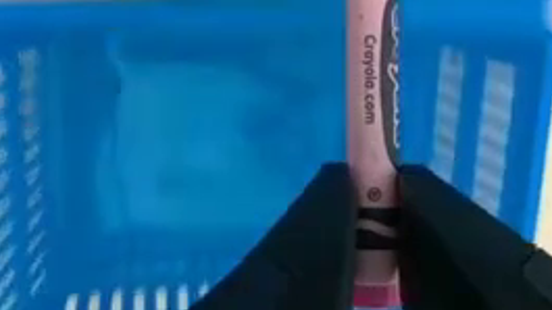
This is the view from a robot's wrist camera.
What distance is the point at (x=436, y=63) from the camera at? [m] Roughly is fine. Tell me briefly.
Looks like 0.22 m.
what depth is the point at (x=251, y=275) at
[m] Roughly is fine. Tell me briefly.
Close to 0.07 m.
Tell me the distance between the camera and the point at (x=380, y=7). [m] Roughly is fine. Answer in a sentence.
The depth is 0.10 m.
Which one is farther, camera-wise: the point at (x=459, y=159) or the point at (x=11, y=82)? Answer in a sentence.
The more distant is the point at (x=459, y=159).
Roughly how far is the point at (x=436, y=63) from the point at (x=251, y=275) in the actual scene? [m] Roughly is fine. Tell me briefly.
Approximately 0.16 m.
